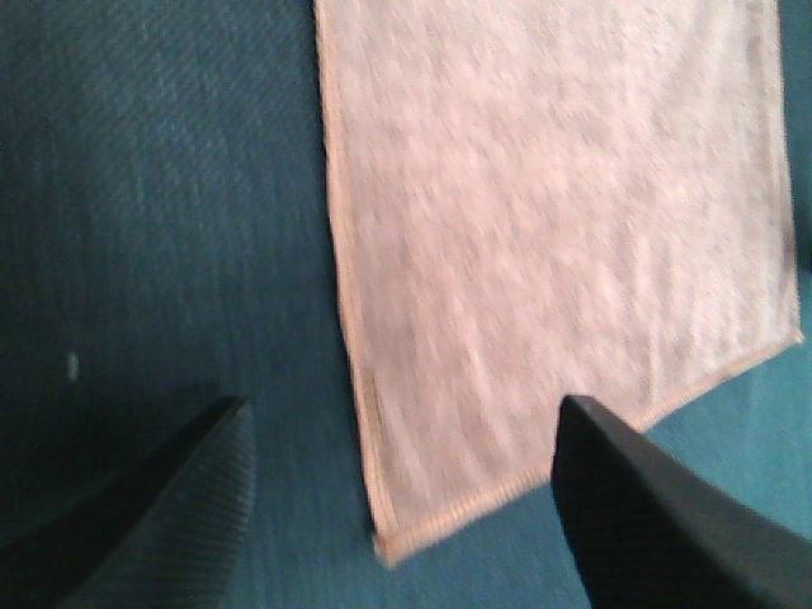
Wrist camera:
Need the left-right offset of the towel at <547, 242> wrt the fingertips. Right: 5.1 cm.
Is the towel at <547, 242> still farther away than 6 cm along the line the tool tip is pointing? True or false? True.
